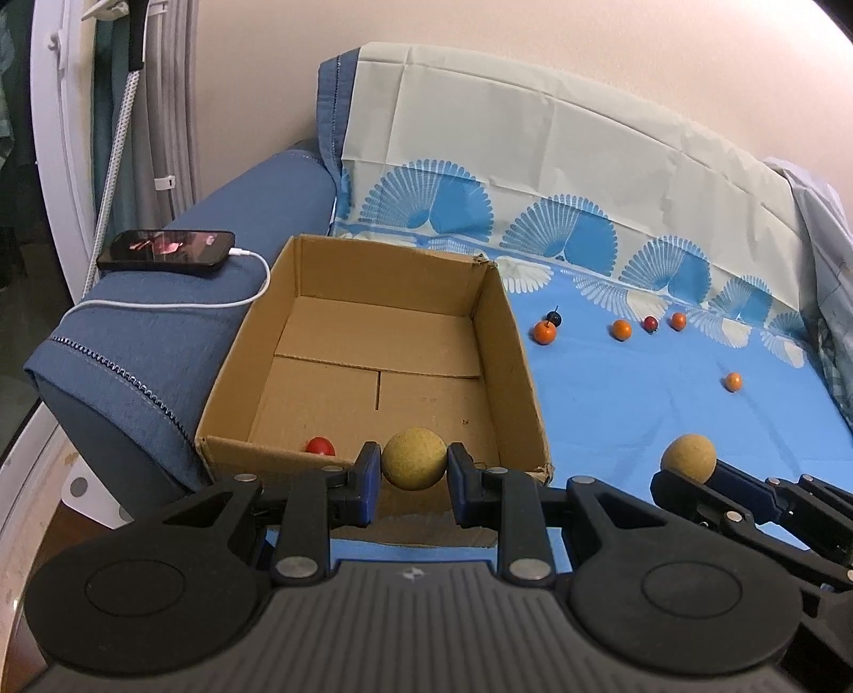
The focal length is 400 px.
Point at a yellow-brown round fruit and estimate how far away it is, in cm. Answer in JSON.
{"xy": [691, 453], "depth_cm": 14.7}
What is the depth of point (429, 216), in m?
0.780
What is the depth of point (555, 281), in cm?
77.1
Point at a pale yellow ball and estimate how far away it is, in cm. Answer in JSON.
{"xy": [416, 453], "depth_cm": 13.6}
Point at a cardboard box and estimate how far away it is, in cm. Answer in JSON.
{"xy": [365, 340], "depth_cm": 53.0}
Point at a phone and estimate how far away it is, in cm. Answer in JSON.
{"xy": [161, 251], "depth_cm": 35.7}
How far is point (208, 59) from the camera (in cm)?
72.1
